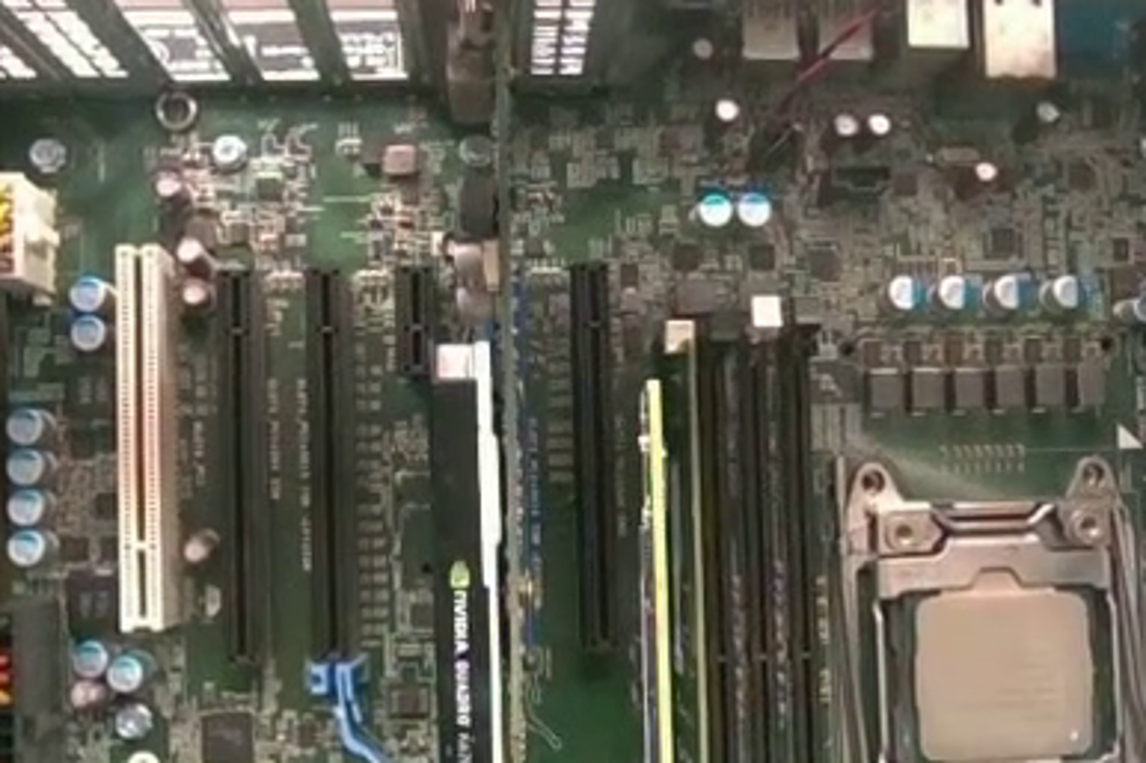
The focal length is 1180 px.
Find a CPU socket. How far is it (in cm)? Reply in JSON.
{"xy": [996, 705], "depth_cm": 27.9}
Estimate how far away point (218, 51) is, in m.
0.254
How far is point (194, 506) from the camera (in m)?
0.272
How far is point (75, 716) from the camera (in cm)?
26.9
